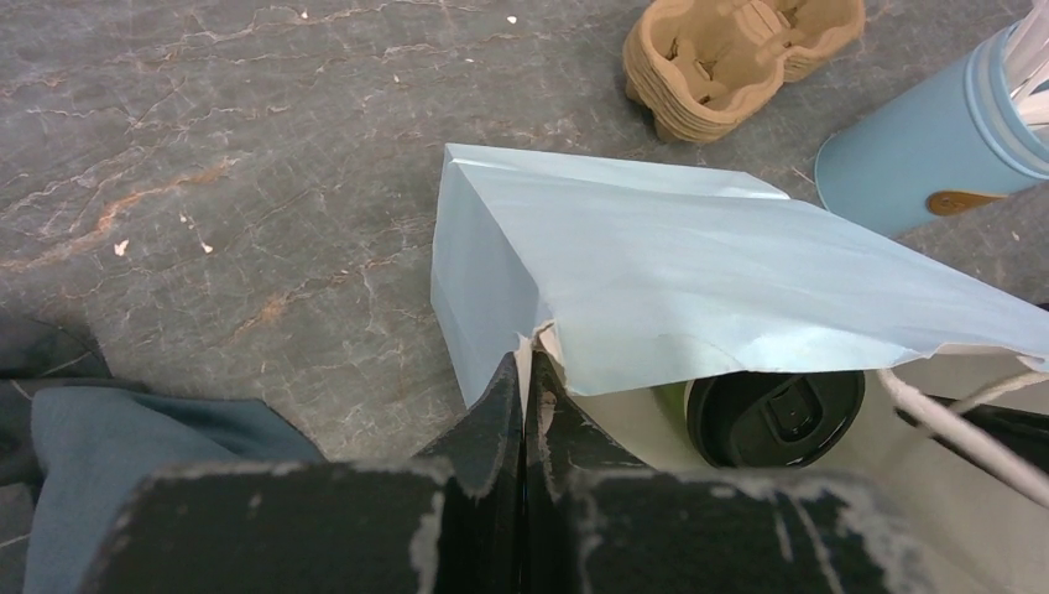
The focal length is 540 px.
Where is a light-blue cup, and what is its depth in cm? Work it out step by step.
Location: (949, 142)
Opposite edges: (815, 181), (1015, 108)
Apparent span = √((1015 - 815)² + (181 - 108)²) = 213 px
True span ≈ 15.1 cm
Depth = focal length · true span / apparent span = 540 · 15.1 / 213 = 38.3 cm
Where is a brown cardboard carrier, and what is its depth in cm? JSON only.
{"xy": [711, 52], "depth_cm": 42.4}
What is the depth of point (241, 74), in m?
0.369
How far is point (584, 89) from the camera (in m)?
0.437
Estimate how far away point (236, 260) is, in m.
0.345
